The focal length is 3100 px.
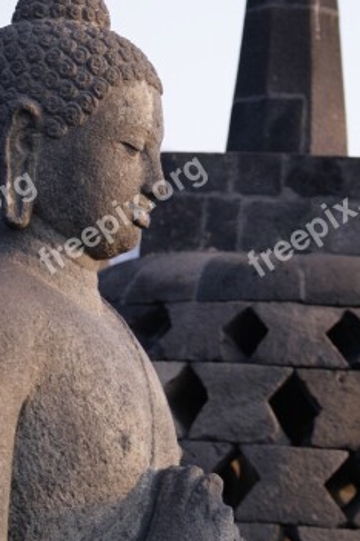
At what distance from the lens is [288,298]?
14.3 meters

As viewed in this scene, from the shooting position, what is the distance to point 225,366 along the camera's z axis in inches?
562

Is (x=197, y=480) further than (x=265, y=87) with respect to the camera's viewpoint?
No

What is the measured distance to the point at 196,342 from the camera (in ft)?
47.2

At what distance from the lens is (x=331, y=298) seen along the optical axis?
1436 cm

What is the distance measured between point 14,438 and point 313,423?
8.07m

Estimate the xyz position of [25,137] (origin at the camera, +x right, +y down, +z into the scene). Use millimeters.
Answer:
(-334, -286, 6714)

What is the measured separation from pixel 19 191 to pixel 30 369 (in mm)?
604

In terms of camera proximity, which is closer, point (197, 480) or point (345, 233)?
point (197, 480)

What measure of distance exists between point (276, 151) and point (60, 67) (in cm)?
905

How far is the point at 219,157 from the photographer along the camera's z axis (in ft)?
50.5

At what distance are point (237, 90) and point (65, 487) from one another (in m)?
10.1

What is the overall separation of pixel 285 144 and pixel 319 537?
2.63 metres

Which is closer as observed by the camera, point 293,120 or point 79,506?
point 79,506

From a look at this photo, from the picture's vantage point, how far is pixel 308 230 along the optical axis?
590 inches

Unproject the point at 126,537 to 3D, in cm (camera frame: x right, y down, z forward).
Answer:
(-11, 55, 637)

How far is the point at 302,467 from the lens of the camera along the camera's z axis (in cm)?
1402

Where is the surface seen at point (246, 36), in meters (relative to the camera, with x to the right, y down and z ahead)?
(0.35, -1.22, 16.19)

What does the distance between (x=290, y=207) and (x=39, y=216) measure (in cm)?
847

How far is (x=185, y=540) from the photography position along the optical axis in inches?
245

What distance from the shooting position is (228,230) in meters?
15.3
